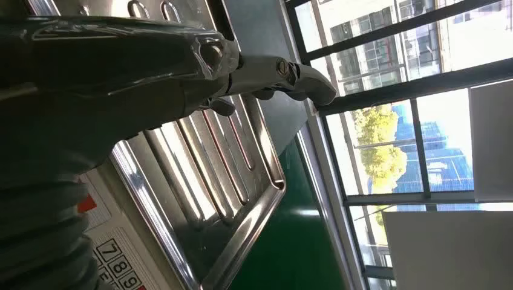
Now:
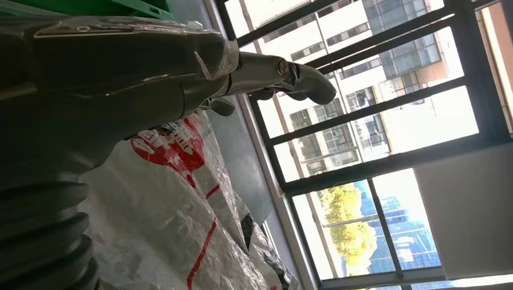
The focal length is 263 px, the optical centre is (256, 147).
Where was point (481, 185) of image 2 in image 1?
out of view
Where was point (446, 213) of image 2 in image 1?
[493, 140]
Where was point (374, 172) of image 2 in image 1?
[420, 92]
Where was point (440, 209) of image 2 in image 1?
[487, 135]
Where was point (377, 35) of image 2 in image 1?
out of view
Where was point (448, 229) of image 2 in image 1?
[490, 156]
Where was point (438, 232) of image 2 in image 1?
[478, 159]
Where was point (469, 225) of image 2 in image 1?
out of view
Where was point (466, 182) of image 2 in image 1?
out of view
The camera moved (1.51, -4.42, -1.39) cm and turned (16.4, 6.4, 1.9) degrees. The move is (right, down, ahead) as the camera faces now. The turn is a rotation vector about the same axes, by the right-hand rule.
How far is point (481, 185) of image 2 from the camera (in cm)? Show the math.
Same point in image 1: out of view, so can't triangulate
Depth by eye ≈ 132.1 cm
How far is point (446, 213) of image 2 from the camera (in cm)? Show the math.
Same point in image 1: (493, 140)
Lens distortion: small
Corrected for the turn = (493, 140) rotated by (-16.4, -6.4, -1.9) degrees = (451, 207)
Shift in y = 207 − 213 = -6 px, too small to triangulate
Depth by eye ≈ 137.9 cm
